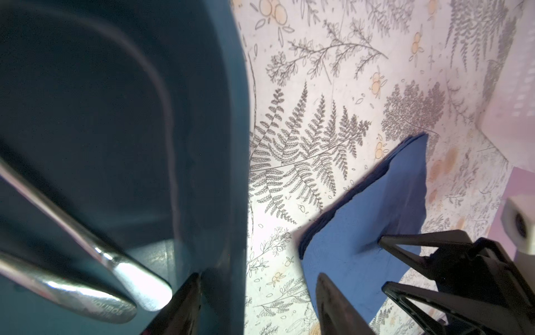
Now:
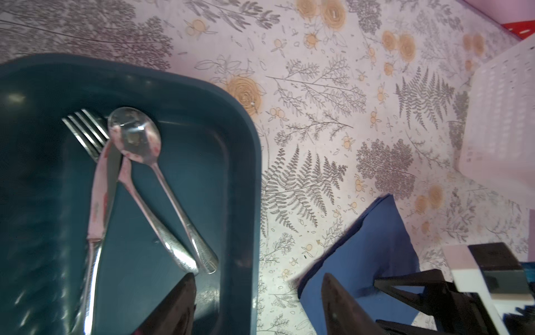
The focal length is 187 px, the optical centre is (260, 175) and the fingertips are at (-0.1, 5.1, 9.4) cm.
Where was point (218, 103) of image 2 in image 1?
out of view
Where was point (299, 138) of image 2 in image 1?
[309, 72]
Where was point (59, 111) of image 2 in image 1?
out of view
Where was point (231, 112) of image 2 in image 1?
out of view
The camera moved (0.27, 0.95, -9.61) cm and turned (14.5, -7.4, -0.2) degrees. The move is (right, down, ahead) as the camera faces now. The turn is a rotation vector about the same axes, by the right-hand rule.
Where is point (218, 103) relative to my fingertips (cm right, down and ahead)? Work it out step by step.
In image 1: out of view, so can't triangulate
Depth: about 14.8 cm
Right of the camera: about -3.3 cm
Down from the camera: about -5.3 cm
Offset = (right, down, depth) - fingertips = (-3.3, -5.3, 14.8) - (-0.1, 5.1, 9.4) = (-3.2, -10.4, 5.4) cm
Between the fingers? no
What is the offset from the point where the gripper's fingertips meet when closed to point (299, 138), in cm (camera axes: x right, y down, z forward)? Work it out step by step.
In image 1: (309, 72)
Lens distortion: small
With the camera's turn undone = (309, 72) rotated by (-14.5, 7.4, 0.2) degrees = (330, 125)
Disparity in x = 330 - 299 = 31 px
Pixels from centre = 330 - 260 = 70 px
Depth = (focal length * move right - pixels from centre * move ahead) / disparity = (187 * 0.27 - 70 * (-9.61)) / 31 = (50.49 - (-672.7)) / 31 = 723.19 / 31 = 23.3 cm
Right of the camera: about 4.9 cm
Down from the camera: about -4.3 cm
Offset = (right, down, depth) - fingertips = (4.9, -4.3, 23.3) - (-0.1, 5.1, 9.4) = (5.0, -9.4, 13.9) cm
Between the fingers? no
